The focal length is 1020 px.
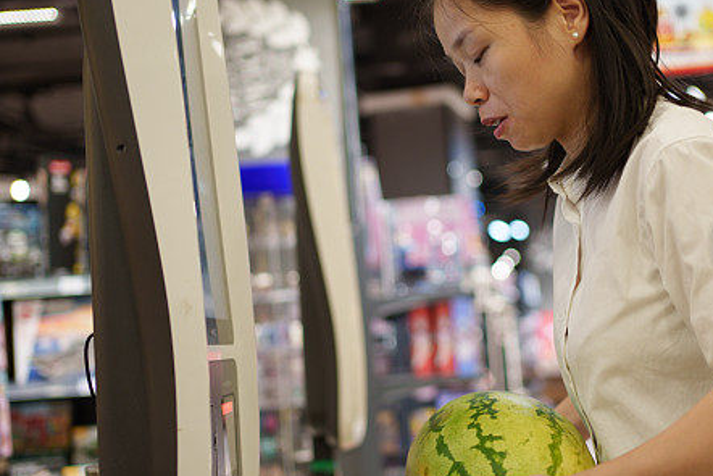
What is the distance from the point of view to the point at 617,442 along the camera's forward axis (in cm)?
128

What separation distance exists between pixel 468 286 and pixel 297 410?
302 centimetres

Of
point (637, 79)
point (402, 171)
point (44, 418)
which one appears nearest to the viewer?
point (637, 79)

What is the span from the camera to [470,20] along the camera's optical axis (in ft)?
4.55

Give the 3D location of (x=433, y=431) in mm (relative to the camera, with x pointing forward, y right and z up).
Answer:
(1377, 104, -262)

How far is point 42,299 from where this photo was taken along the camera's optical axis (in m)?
6.17

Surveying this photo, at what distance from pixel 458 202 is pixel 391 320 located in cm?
210

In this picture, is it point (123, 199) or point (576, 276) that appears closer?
point (123, 199)

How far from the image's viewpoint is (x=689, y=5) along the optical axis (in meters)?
5.94

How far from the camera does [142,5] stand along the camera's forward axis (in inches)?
43.2

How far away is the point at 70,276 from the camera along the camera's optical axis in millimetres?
6012

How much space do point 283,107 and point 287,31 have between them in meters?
0.61

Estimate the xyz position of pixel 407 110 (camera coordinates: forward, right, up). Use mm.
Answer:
(14618, 735, 1827)

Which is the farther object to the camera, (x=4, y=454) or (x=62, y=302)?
(x=62, y=302)

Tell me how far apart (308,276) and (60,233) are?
135 inches

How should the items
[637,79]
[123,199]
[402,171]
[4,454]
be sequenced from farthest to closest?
[402,171]
[4,454]
[637,79]
[123,199]

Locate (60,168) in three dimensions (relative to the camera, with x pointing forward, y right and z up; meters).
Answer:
(6.25, -1.77, 0.42)

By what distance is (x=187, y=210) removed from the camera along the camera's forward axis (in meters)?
1.14

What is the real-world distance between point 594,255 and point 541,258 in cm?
3157

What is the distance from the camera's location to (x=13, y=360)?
608 centimetres

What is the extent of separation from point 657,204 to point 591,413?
0.98 ft

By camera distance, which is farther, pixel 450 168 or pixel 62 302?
pixel 450 168

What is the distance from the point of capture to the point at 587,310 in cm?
131
